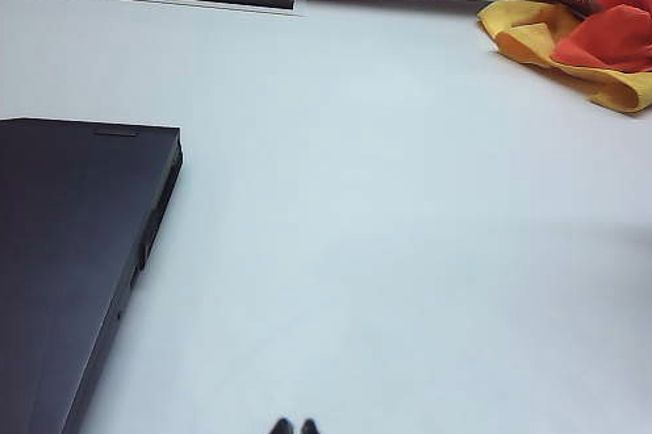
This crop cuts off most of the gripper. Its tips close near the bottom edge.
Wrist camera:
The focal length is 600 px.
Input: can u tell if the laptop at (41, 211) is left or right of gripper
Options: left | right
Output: left
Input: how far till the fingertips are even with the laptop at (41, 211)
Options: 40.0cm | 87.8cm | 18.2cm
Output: 18.2cm
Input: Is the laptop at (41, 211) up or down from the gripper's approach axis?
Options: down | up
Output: down
